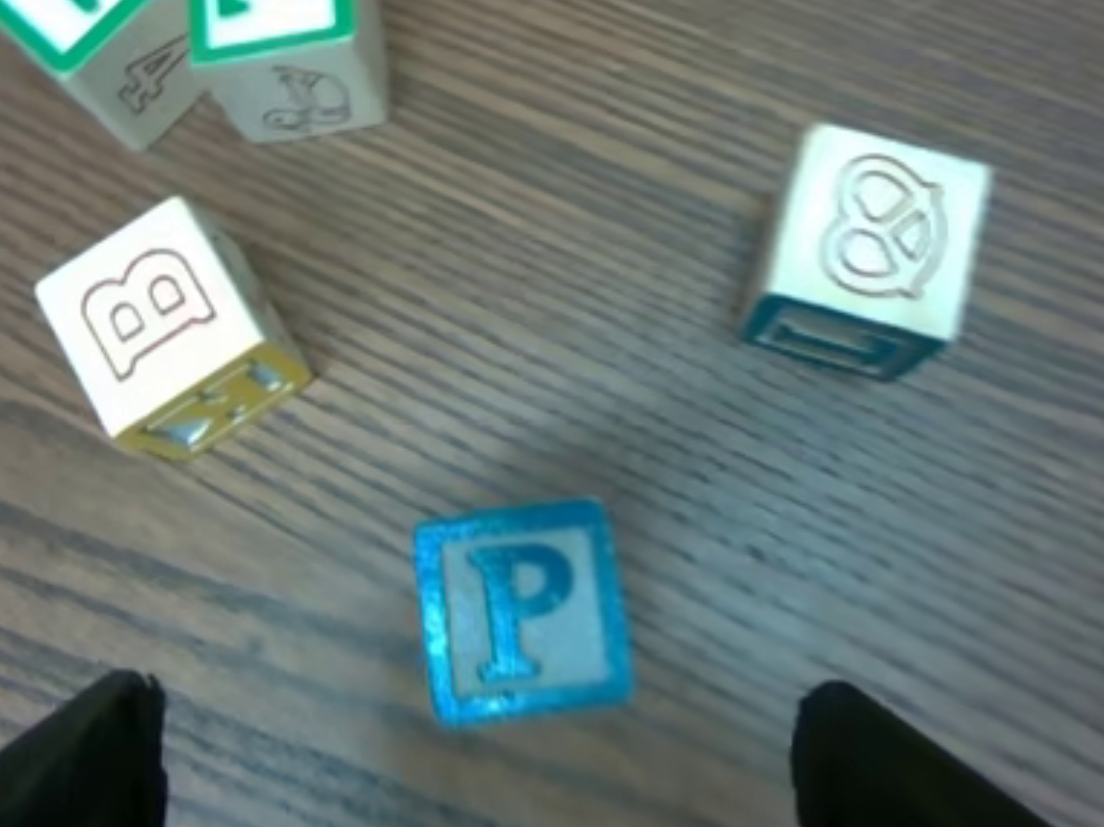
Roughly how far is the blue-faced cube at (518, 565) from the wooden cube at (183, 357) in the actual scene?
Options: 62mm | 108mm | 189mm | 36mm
62mm
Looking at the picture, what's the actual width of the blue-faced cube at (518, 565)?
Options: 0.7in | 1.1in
1.1in
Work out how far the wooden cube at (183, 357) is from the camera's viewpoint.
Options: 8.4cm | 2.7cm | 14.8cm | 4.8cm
14.8cm
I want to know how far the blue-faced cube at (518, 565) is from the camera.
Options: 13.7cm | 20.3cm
13.7cm
